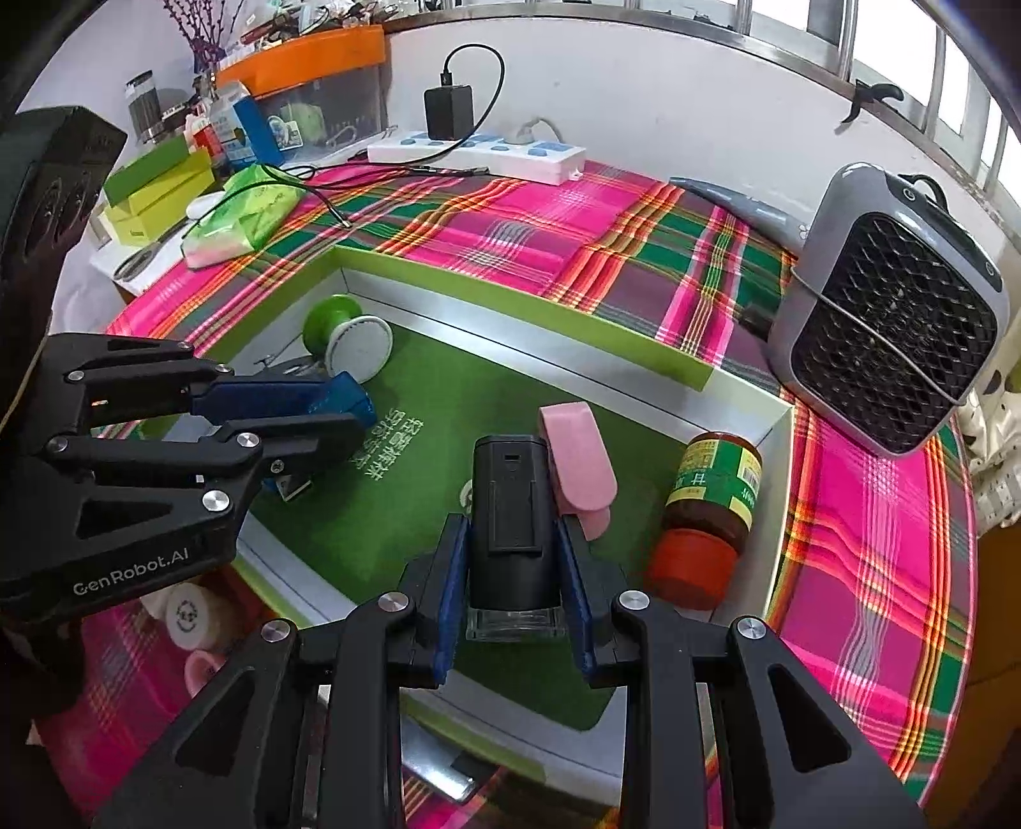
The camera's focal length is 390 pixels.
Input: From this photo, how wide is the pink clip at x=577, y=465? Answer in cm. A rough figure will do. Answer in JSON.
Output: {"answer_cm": 2}
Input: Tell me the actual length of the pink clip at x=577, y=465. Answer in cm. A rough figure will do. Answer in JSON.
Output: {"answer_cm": 5}
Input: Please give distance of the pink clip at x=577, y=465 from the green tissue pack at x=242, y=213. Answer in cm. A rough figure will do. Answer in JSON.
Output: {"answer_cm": 34}
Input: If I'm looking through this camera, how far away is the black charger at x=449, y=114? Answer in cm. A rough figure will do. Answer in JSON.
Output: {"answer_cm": 31}
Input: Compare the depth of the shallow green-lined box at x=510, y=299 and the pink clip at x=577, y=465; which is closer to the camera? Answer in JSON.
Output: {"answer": "pink clip"}
